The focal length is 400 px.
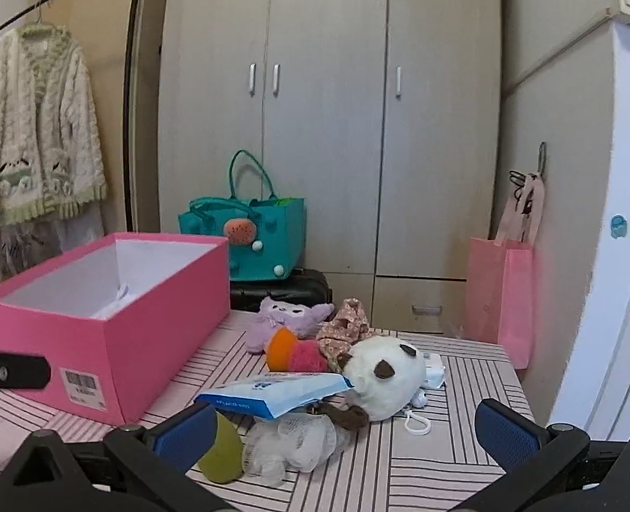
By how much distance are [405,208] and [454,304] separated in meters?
0.352

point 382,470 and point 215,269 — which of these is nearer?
point 382,470

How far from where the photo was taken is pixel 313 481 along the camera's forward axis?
10.76 inches

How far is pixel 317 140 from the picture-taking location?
3.775 ft

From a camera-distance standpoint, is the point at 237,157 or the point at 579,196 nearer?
the point at 579,196

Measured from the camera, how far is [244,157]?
118.0 centimetres

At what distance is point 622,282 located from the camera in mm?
509

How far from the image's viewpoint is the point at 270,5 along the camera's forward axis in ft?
3.454

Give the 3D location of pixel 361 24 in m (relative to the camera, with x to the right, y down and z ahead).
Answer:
(0.121, -0.694, 1.048)

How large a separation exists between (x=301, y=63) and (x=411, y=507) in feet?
3.754

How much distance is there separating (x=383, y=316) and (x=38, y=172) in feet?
3.963

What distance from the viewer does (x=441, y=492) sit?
10.12 inches

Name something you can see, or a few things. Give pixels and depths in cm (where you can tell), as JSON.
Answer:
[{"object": "orange sponge", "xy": [281, 342], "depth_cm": 40.4}, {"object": "blue wipes pack", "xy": [279, 395], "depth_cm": 27.7}, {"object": "white panda plush", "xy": [392, 377], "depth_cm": 33.1}, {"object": "olive sponge", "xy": [222, 452]}, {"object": "white mesh puff", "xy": [295, 447]}, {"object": "purple plush", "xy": [289, 317]}]

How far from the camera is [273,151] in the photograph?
1169mm

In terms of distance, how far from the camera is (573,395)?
572mm

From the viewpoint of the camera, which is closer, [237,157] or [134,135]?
[237,157]

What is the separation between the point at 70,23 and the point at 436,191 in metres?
1.510

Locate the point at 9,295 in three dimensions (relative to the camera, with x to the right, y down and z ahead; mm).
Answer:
(-354, 30, 364)
